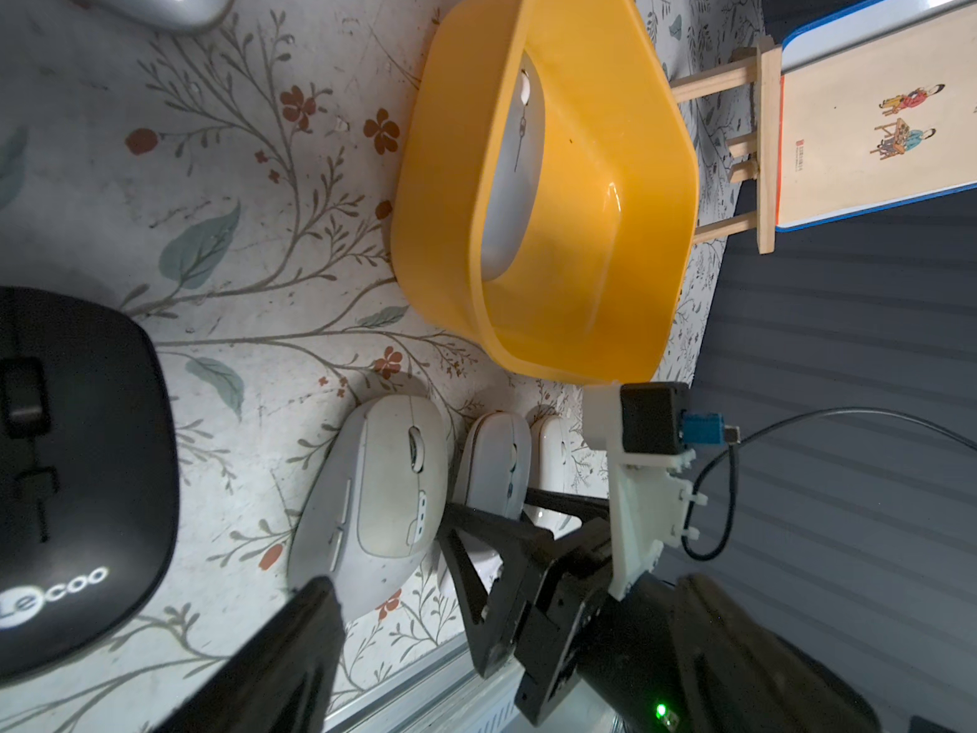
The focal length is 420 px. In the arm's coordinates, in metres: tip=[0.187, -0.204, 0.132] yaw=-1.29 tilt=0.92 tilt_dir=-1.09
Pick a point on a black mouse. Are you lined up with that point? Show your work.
Black mouse: at (40, 432)
Where the gripper would land if lowered straight down: (265, 439)
Gap right in the image ≈ -0.056 m
Gap up in the image ≈ 0.033 m
Image right, in the arm's axes = (cos(yaw), sin(yaw)) = (cos(-1.29), sin(-1.29)) = (0.277, -0.961)
Image up, in the arm's axes = (-sin(yaw), cos(yaw)) = (0.961, 0.277)
Move = gap right * image right + gap up * image up = -0.056 * (0.277, -0.961) + 0.033 * (0.961, 0.277) = (0.016, 0.063) m
New position = tip + move = (0.187, -0.204) + (0.016, 0.063) = (0.203, -0.141) m
Distance to move = sqrt(0.016^2 + 0.063^2) = 0.065 m
Lined up (within 0.02 m)? 0.065 >= 0.02, so no
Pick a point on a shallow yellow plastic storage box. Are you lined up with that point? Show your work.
Shallow yellow plastic storage box: at (573, 318)
Where the gripper would land if lowered straight down: (265, 439)
Gap right in the image ≈ 0.226 m
Gap up in the image ≈ 0.005 m
Image right, in the arm's axes = (cos(yaw), sin(yaw)) = (cos(-1.29), sin(-1.29)) = (0.277, -0.961)
Image up, in the arm's axes = (-sin(yaw), cos(yaw)) = (0.961, 0.277)
Move = gap right * image right + gap up * image up = 0.226 * (0.277, -0.961) + 0.005 * (0.961, 0.277) = (0.067, -0.216) m
New position = tip + move = (0.187, -0.204) + (0.067, -0.216) = (0.254, -0.420) m
Distance to move = sqrt(0.067^2 + (-0.216)^2) = 0.226 m
Lined up (within 0.02 m)? 0.226 >= 0.02, so no
